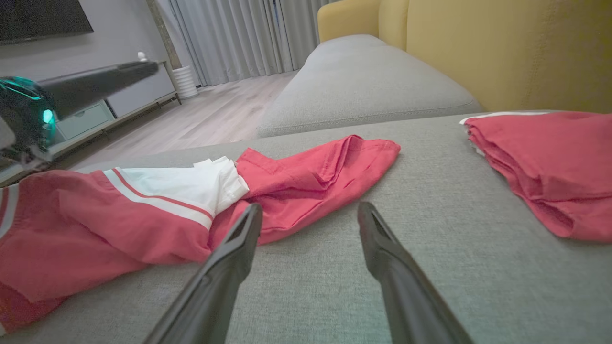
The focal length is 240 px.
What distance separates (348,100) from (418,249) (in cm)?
48.5

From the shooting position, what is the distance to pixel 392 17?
1.52 meters

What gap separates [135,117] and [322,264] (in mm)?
3280

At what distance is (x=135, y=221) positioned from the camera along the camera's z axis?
0.18m

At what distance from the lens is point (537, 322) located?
122 mm

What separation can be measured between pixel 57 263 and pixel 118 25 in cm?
334.0

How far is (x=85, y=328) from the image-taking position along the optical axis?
0.548ft

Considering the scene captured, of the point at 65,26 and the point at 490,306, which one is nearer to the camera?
the point at 490,306

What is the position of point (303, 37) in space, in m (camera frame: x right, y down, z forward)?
(-0.035, -2.076, 3.150)

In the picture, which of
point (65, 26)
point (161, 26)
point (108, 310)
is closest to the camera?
point (108, 310)

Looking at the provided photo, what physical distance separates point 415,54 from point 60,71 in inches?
105.52

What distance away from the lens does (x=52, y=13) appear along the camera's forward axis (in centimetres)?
170.5

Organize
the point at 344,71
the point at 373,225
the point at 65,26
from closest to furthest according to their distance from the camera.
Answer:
1. the point at 373,225
2. the point at 344,71
3. the point at 65,26

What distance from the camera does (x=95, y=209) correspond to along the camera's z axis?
0.19 meters

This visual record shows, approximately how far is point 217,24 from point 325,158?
3.91m

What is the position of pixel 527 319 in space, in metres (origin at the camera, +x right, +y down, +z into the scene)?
(0.123, 0.072, 0.124)

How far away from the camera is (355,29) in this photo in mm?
2256

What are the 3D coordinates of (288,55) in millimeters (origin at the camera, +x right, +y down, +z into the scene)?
(-252, -1915, 3294)

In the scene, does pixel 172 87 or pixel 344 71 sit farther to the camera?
pixel 172 87

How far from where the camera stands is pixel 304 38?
3.15m

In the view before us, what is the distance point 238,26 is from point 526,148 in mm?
3878

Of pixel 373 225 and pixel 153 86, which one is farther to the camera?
pixel 153 86

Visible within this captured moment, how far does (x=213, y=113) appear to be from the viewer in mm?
2162
